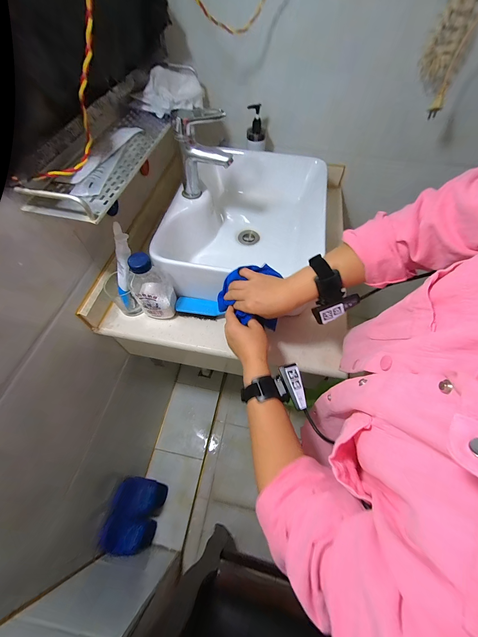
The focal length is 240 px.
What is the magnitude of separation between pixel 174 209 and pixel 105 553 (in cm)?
108.5

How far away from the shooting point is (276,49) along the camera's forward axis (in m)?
0.65

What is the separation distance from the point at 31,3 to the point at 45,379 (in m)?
1.04

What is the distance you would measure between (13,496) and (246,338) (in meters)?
0.87

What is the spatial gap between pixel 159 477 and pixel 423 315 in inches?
46.73

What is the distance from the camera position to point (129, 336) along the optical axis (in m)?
0.56

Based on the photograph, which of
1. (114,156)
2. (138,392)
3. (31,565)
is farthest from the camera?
(138,392)

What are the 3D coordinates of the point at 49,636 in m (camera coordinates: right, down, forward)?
(-0.350, 0.589, 0.442)

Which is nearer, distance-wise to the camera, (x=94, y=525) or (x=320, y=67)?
(x=320, y=67)

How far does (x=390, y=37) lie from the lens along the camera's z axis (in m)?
0.62

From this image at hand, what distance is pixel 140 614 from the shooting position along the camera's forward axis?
558 mm

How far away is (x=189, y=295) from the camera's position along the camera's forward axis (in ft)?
1.88

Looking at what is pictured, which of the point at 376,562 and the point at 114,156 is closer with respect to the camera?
the point at 376,562

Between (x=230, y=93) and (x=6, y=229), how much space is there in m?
0.73

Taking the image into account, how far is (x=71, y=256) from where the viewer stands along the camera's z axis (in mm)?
536

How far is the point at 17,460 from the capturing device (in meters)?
0.77

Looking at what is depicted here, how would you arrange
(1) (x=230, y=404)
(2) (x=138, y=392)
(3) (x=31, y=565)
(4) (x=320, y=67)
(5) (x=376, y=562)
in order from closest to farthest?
1. (5) (x=376, y=562)
2. (3) (x=31, y=565)
3. (4) (x=320, y=67)
4. (2) (x=138, y=392)
5. (1) (x=230, y=404)

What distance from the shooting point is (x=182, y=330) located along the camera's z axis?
564 millimetres

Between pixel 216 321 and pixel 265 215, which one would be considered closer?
pixel 216 321

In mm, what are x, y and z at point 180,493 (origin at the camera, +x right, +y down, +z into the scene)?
(-253, 757, 1031)

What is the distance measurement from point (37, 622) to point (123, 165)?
2.972 feet

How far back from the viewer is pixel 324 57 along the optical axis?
2.189ft

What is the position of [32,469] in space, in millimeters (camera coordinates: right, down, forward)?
(-670, 491, 775)
